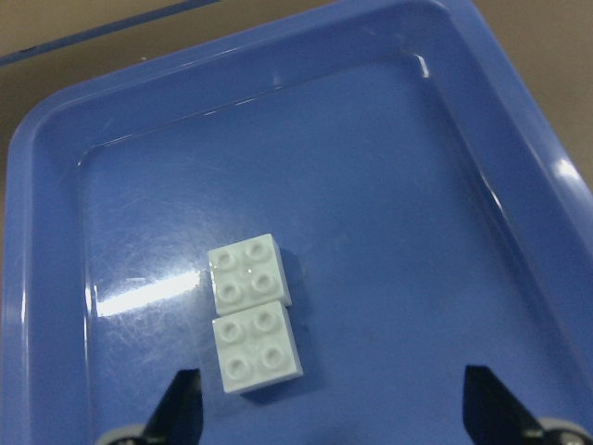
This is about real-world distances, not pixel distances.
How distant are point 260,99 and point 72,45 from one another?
0.520 feet

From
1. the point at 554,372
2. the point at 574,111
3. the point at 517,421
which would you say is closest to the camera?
the point at 517,421

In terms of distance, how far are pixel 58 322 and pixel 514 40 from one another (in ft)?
0.964

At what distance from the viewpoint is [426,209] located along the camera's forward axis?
0.717ft

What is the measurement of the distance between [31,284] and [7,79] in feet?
0.619

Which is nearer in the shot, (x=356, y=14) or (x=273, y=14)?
(x=356, y=14)

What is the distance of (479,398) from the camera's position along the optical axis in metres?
0.132

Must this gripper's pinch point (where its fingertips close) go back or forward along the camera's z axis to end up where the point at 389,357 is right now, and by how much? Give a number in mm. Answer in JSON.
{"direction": "forward", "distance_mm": 33}

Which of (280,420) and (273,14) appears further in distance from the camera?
(273,14)

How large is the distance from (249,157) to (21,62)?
0.666 feet

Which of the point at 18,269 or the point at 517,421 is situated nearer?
the point at 517,421

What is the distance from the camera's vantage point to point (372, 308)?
0.667 ft

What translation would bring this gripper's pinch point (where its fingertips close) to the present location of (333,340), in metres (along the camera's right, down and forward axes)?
(0.004, -0.003, 0.040)

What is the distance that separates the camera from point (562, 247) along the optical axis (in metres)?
0.182

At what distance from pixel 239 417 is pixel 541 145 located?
0.181 meters

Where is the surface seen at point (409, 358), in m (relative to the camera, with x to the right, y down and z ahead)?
(0.049, 0.061, 0.192)

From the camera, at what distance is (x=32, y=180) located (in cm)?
22.8

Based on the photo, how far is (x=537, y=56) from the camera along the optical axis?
9.74 inches

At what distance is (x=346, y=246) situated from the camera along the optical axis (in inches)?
8.56

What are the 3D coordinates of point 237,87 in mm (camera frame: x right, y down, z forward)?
(-36, -81, 259)

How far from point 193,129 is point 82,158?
0.071m

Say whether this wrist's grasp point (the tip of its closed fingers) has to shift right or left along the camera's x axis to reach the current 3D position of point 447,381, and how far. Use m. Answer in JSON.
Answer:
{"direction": "right", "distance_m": 0.052}

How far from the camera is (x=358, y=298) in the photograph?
0.206 m

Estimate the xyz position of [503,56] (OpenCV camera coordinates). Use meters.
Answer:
(0.101, -0.082, 0.212)

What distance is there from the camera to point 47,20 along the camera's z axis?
328mm

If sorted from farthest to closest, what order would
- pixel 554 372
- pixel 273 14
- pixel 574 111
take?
pixel 273 14
pixel 574 111
pixel 554 372

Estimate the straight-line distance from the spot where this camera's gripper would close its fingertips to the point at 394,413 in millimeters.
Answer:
45
